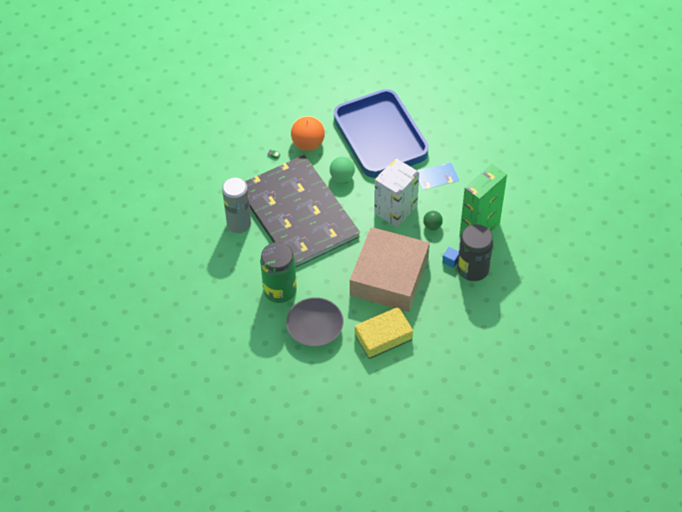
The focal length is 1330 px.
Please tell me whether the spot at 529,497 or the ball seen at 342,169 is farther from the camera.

ball seen at 342,169

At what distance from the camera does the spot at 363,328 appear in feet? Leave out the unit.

8.8

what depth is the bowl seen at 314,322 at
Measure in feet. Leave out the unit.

8.9

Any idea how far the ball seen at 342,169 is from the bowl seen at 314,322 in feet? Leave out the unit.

1.2

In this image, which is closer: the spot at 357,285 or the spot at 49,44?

spot at 357,285

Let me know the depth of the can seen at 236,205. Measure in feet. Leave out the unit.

9.1

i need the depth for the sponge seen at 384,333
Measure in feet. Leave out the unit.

8.7

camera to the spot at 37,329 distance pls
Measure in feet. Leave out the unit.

8.9

